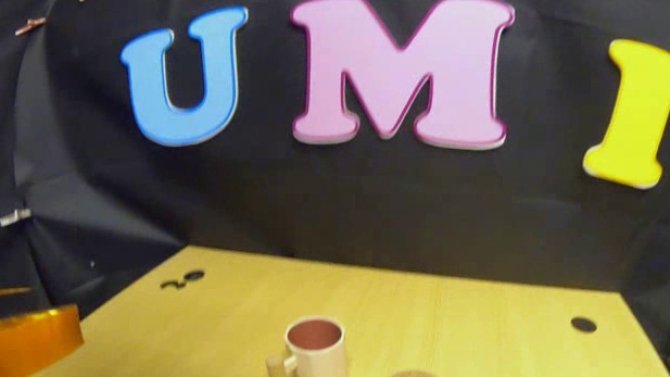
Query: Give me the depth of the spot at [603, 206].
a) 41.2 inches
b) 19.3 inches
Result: b
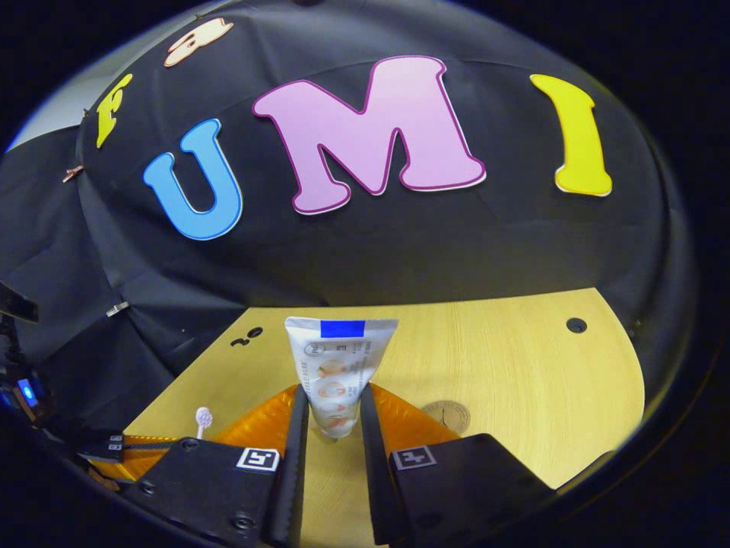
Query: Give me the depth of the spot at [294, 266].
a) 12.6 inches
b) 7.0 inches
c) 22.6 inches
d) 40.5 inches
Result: c
